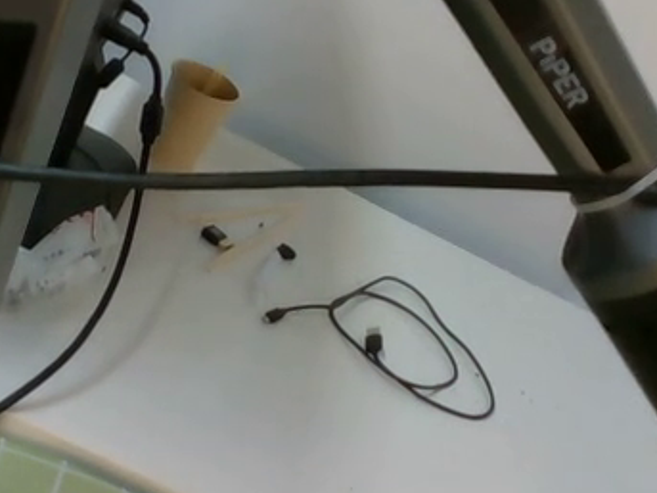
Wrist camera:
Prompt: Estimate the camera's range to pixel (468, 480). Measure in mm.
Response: 892

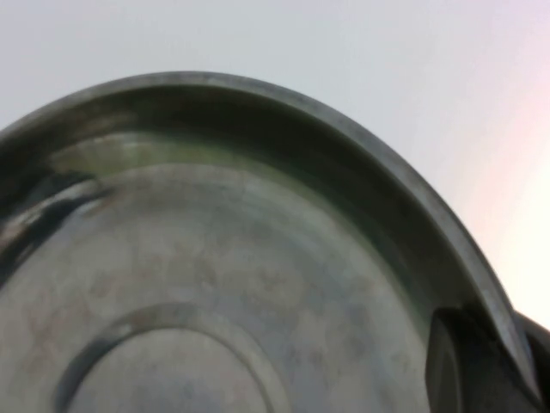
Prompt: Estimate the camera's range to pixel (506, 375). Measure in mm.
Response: 83

